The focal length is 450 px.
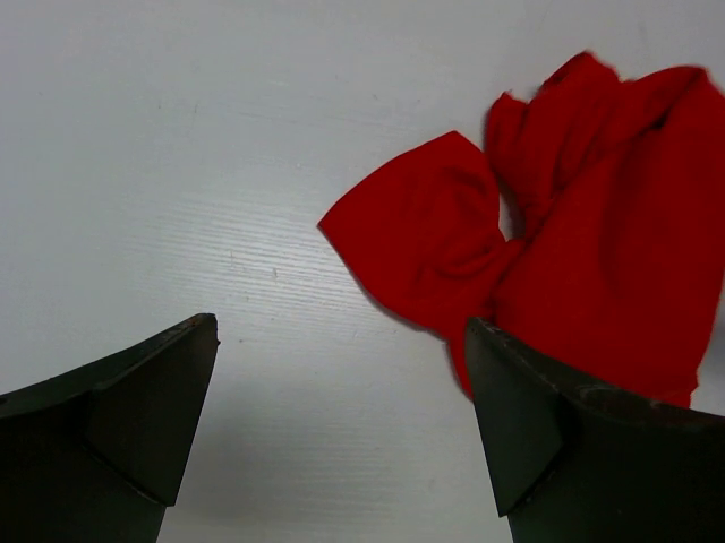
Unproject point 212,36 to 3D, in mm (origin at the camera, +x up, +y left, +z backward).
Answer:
(179, 106, -330)

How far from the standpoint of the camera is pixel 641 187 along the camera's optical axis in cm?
30.4

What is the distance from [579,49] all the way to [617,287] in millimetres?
249

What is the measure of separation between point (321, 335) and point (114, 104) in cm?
21.6

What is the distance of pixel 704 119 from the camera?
0.311 m

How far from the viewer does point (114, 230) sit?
29.6 cm

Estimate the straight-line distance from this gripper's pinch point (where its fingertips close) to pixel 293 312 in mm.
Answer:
171

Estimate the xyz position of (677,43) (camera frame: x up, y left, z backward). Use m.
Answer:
(0.232, -0.324, -0.440)

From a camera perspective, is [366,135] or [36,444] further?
[366,135]

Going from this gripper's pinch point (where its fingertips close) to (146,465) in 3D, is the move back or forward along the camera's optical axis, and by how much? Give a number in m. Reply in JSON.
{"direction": "back", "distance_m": 0.048}

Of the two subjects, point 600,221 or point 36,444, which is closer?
point 36,444

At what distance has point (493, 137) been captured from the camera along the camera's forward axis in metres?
0.358

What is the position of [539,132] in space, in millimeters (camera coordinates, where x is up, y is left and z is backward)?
(107, -140, -332)

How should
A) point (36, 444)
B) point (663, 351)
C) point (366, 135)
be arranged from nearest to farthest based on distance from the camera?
1. point (36, 444)
2. point (663, 351)
3. point (366, 135)

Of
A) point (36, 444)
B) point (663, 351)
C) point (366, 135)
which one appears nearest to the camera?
point (36, 444)

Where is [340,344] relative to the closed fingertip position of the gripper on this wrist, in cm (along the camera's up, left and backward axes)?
(-3.3, 0.4, -17.1)

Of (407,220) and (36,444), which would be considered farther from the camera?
(407,220)

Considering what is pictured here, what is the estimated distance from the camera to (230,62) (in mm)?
330

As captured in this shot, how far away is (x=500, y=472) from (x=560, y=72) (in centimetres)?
34.6

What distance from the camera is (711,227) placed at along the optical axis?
29.6 centimetres

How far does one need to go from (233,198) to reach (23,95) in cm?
15.2

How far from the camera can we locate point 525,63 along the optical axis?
393 millimetres

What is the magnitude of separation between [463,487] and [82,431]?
1.012 ft

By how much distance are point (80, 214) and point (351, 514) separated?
27.3cm

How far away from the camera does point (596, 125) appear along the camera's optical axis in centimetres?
32.8

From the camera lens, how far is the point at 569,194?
32.2 cm

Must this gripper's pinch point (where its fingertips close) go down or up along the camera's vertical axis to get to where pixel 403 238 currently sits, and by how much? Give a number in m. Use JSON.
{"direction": "up", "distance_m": 0.045}
